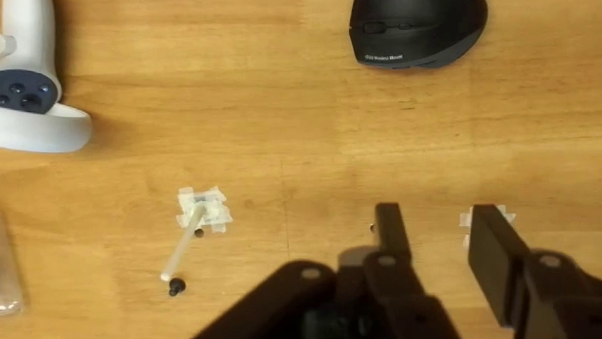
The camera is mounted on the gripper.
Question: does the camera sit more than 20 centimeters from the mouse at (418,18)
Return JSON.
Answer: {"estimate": true}

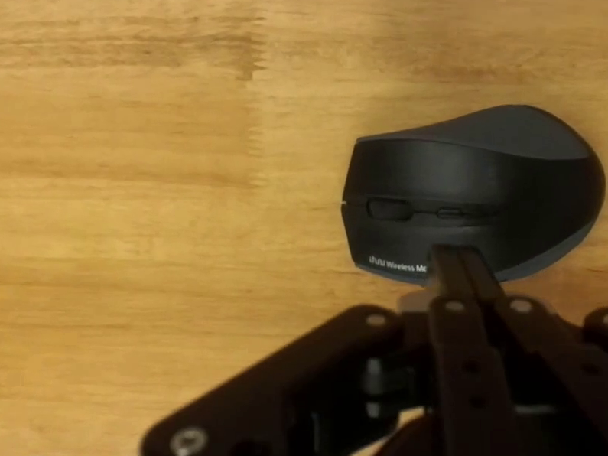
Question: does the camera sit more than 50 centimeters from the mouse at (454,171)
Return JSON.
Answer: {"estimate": false}

